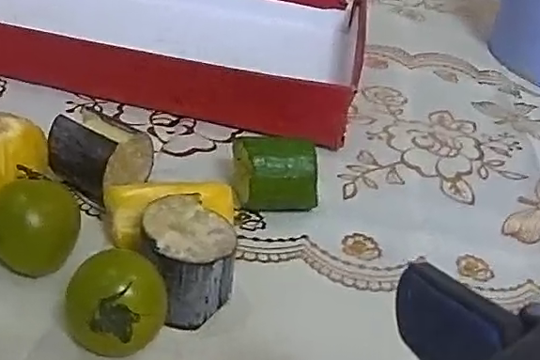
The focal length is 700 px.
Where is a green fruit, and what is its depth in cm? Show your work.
Location: (116, 292)
Edges: (116, 248), (116, 356)
Size in pixels = 356 - 248 = 108 px
True size ~ 3.5 cm
Depth = focal length * true size / size in pixels = 700 * 3.5 / 108 = 22.7 cm
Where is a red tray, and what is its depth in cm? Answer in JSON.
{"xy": [194, 39], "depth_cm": 48.1}
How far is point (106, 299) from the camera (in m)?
0.21
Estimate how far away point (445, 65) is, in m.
0.49
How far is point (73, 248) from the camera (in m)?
0.25
